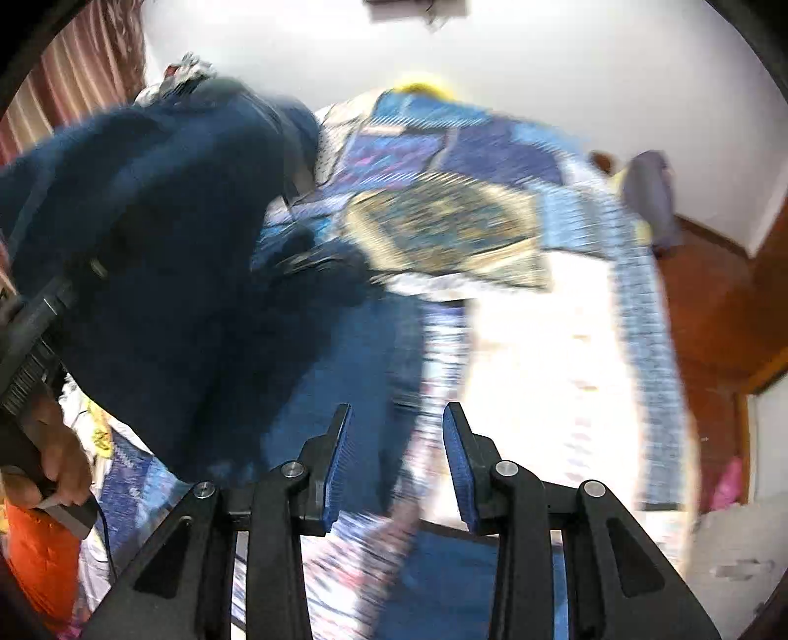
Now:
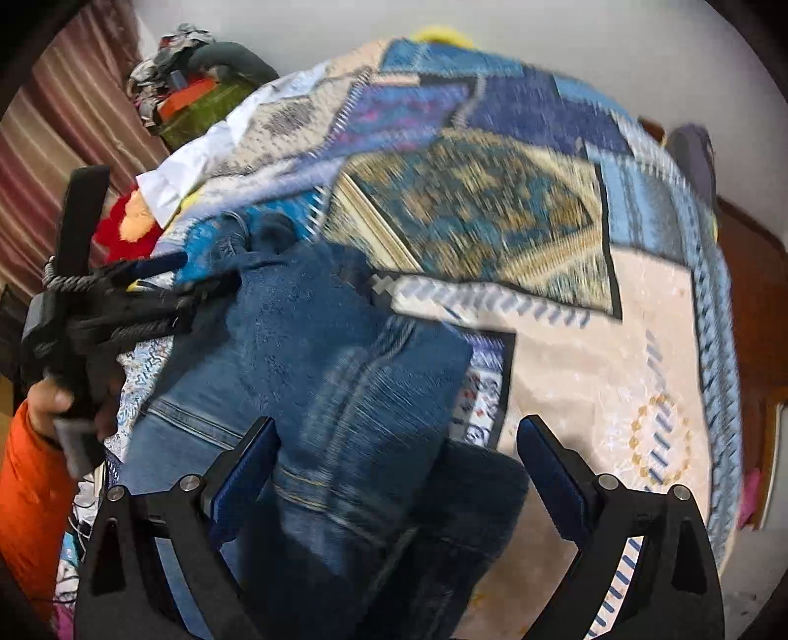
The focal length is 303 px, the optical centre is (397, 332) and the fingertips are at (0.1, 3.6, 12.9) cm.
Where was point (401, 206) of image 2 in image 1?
[391, 227]
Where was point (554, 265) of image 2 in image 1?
[501, 261]
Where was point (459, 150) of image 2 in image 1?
[433, 187]
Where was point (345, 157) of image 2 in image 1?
[347, 193]
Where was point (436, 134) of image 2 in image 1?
[416, 175]
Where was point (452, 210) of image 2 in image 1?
[429, 229]
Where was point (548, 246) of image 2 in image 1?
[497, 250]
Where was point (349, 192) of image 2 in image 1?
[354, 218]
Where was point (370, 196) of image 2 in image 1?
[369, 220]
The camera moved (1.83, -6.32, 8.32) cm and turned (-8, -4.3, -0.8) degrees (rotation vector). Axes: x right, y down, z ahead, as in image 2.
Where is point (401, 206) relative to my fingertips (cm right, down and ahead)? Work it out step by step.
In image 1: (391, 227)
Lens distortion: small
Corrected for the turn = (391, 227) rotated by (8, 4.3, 0.8) degrees = (416, 177)
Disparity in y = 177 - 206 = -29 px
Pixels from centre = 177 - 332 = -155 px
Depth = (focal length · move down - pixels from centre · move ahead) / disparity = (303 · (-6.32) - (-155) · 8.32) / (-29) = (-1914.96 - (-1289.6)) / (-29) = -625.36 / (-29) = 21.6 cm
Right of the camera ≈ 0.2 cm
Down from the camera ≈ -9.6 cm
Offset = (right, down, depth) - fingertips = (0.2, -9.6, 21.6) - (0.1, 3.6, 12.9) = (0.1, -13.2, 8.7) cm
Would closing now pinch that exact spot? no
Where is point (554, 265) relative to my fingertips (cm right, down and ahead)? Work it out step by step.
In image 1: (501, 261)
Lens distortion: large, but it has little effect on this depth
Corrected for the turn = (501, 261) rotated by (8, 4.3, 0.8) degrees = (534, 213)
Disparity in y = 213 - 265 = -52 px
Pixels from centre = 213 - 332 = -119 px
Depth = (focal length · move down - pixels from centre · move ahead) / disparity = (303 · (-6.32) - (-119) · 8.32) / (-52) = (-1914.96 - (-990.08)) / (-52) = -924.88 / (-52) = 17.8 cm
Right of the camera ≈ 10.4 cm
Down from the camera ≈ -4.4 cm
Offset = (right, down, depth) - fingertips = (10.4, -4.4, 17.8) - (0.1, 3.6, 12.9) = (10.3, -8.0, 4.9) cm
Would closing now pinch that exact spot? no
